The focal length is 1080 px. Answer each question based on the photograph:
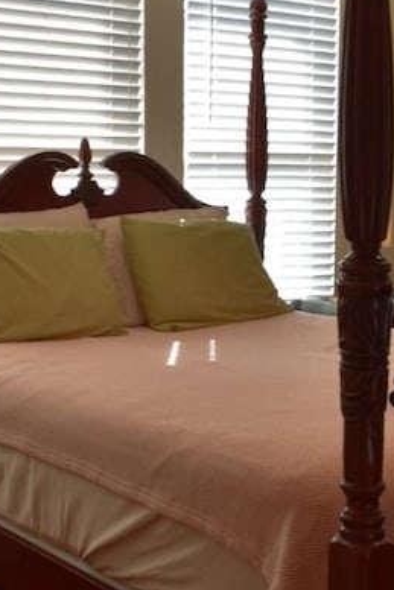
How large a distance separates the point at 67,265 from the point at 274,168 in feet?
4.62

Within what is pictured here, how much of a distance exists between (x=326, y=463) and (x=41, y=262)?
1.63 m

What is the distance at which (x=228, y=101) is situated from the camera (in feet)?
14.0

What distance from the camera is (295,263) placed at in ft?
14.9

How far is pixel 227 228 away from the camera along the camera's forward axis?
12.3ft

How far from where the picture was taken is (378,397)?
5.56ft

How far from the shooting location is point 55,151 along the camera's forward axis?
3.74 metres

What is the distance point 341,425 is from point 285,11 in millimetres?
2689

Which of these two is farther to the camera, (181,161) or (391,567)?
(181,161)

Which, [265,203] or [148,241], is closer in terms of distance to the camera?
[148,241]

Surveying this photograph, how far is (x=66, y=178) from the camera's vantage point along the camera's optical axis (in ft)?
12.6

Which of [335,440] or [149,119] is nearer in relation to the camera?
[335,440]

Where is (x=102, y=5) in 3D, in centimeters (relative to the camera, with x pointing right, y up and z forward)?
(-34, 104, 390)

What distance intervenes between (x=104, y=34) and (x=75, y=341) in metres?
1.30

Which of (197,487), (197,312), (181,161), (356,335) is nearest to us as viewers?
(356,335)

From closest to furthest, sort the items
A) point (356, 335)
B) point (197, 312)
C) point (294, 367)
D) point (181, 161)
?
point (356, 335), point (294, 367), point (197, 312), point (181, 161)

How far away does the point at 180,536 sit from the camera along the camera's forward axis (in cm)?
206

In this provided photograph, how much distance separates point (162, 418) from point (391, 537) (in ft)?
2.06

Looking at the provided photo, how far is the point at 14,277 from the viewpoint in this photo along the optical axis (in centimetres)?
322

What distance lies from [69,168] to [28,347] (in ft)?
2.96

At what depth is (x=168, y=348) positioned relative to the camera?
308 centimetres

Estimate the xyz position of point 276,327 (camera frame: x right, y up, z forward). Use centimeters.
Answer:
(25, -10, 346)

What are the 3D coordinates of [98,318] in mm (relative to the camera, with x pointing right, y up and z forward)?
(-296, -71, 3285)
